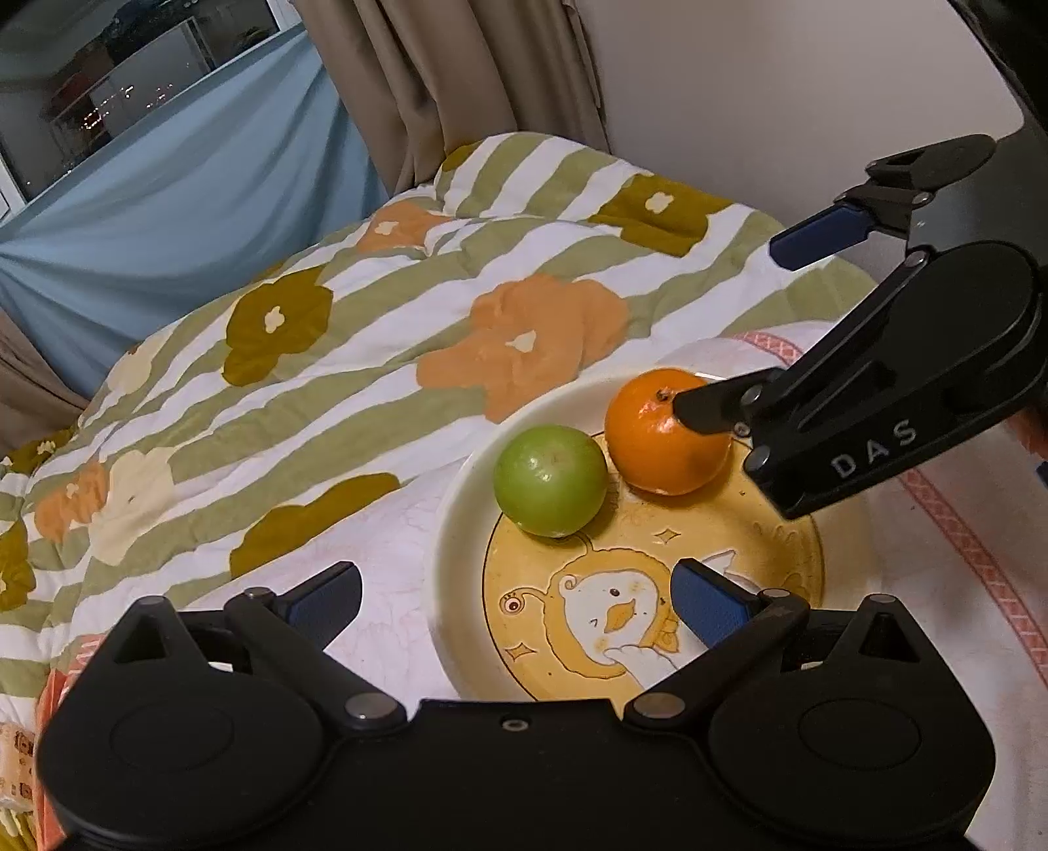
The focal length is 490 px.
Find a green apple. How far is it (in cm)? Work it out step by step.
Position in the image: (551, 474)
Endpoints: (494, 481), (608, 481)
Size in pixels = 608 - 494 = 114 px
Actual size ~ 5.2 cm
Distance from the camera = focal length * actual size / size in pixels = 490 * 5.2 / 114 = 22.4 cm
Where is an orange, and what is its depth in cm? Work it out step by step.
Position in the image: (660, 456)
Endpoints: (638, 375), (691, 491)
Size in pixels = sqrt((691 - 638)**2 + (491 - 375)**2) = 128 px
Actual size ~ 6.0 cm
Distance from the camera = focal length * actual size / size in pixels = 490 * 6.0 / 128 = 23.0 cm
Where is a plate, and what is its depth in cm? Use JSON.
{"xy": [529, 618], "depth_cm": 21.9}
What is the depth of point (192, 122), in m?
0.84
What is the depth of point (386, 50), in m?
0.75
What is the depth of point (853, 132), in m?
0.53
